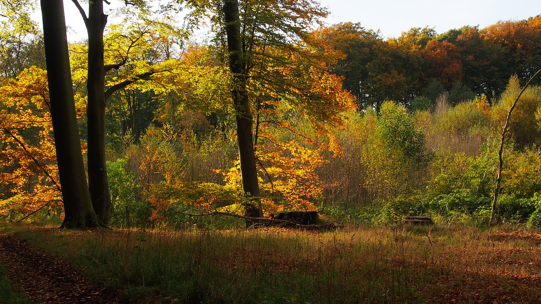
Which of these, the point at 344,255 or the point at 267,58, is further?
the point at 267,58

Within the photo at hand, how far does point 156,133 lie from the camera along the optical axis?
1054 inches

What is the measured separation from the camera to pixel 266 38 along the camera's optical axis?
11156 millimetres

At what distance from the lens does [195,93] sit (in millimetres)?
11594

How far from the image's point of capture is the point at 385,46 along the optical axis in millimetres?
46875

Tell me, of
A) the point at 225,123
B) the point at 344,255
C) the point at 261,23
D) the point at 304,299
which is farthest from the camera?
the point at 225,123

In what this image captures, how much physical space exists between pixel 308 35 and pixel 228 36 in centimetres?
256

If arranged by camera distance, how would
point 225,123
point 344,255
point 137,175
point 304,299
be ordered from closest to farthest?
1. point 304,299
2. point 344,255
3. point 225,123
4. point 137,175

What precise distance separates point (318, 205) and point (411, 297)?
50.2 ft

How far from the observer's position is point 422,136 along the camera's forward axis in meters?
20.0

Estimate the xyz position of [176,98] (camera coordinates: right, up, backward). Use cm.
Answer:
(-308, 177, -1195)

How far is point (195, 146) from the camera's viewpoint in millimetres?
23703

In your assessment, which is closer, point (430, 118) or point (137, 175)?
point (137, 175)

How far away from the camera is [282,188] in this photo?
14133 mm

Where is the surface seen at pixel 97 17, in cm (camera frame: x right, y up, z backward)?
(-511, 398, -1075)

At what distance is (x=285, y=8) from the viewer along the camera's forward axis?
11.6 m

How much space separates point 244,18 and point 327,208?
30.5 ft

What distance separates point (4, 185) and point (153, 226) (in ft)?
44.4

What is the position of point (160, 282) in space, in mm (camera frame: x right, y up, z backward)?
(-1338, -1596, -4445)

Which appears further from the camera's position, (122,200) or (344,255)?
(122,200)

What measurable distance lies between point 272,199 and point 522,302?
8269mm

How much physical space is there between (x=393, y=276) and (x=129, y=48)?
10803mm

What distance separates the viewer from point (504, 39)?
50.8 metres
